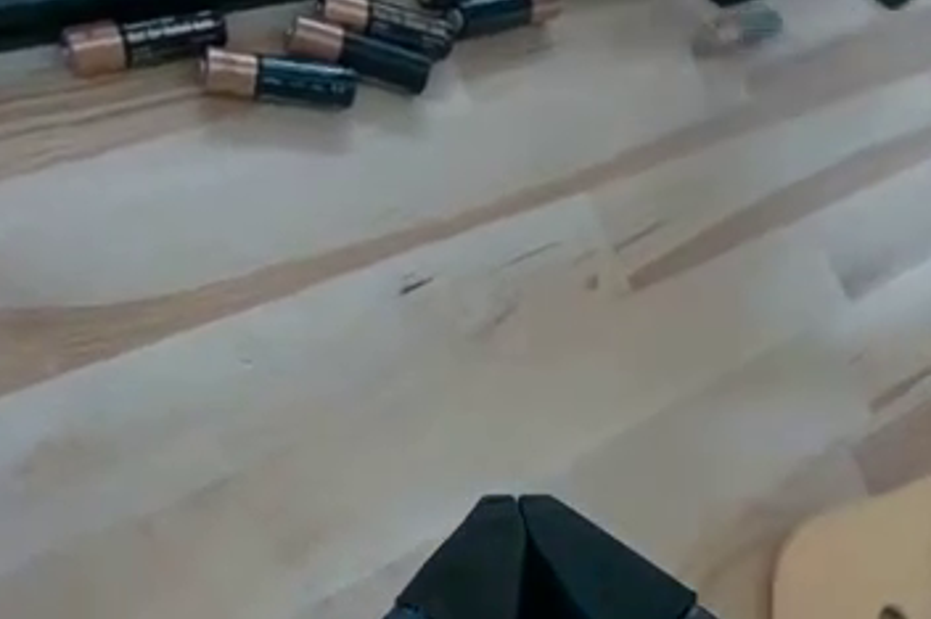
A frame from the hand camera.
**How far should the hand move laterally to line up with the small coppery battery near [107, 48]? Round it.**
11 centimeters to the left

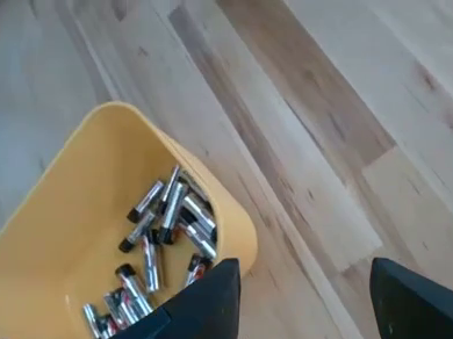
**How far should the hand move laterally to line up with the silvery battery near [150, 253]? Round it.**
11 centimeters to the left

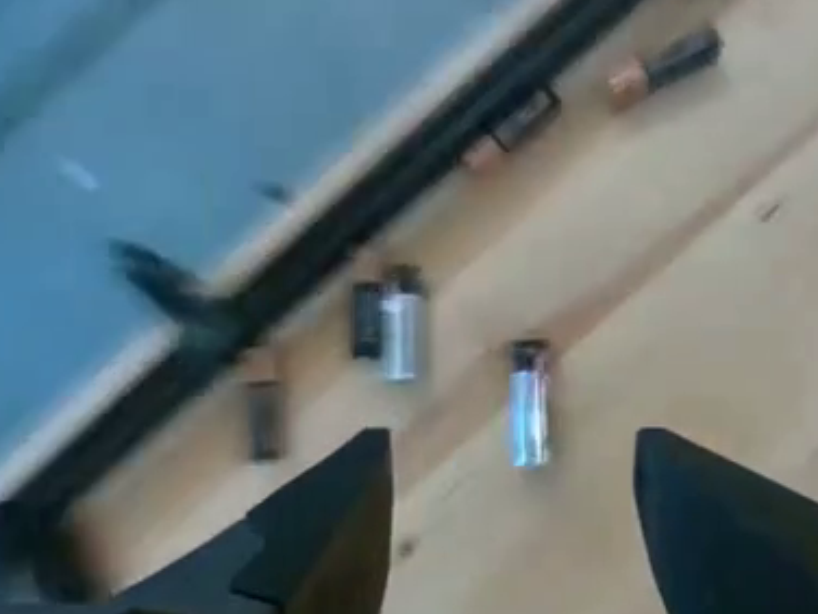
**How far should the hand move laterally to line up with the dark coppery battery near [653, 72]? Round it.**
7 centimeters to the right

